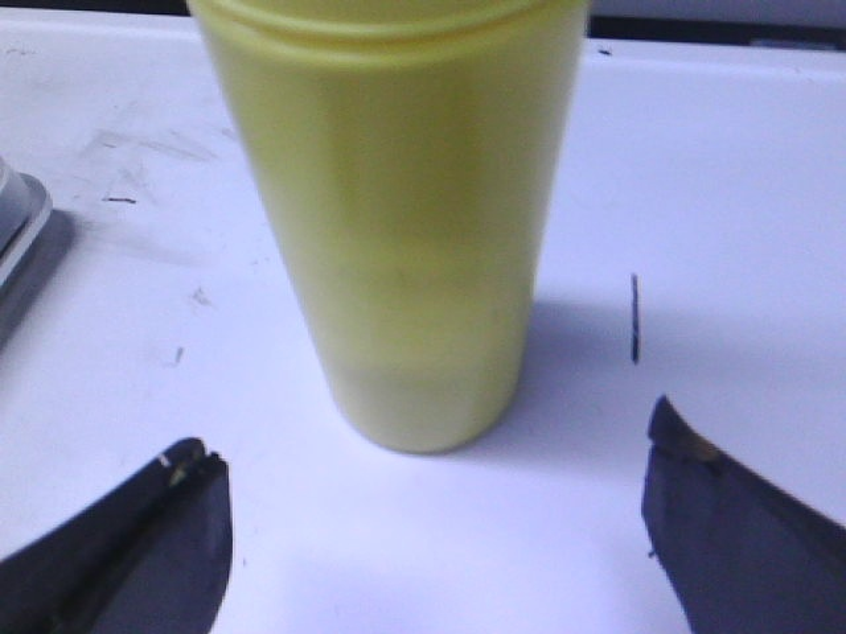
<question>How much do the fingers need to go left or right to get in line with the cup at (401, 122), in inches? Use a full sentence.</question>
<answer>The lateral move that lines the hand up with the cup at (401, 122) is 0.2 in to the left.</answer>
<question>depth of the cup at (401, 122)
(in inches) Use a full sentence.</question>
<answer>As far as I can tell, the cup at (401, 122) is 3.6 in from the camera.</answer>
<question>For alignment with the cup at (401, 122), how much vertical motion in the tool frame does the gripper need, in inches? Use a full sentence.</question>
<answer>According to the wrist camera, the cup at (401, 122) sits relative to the claw's center line at 2.4 in up.</answer>
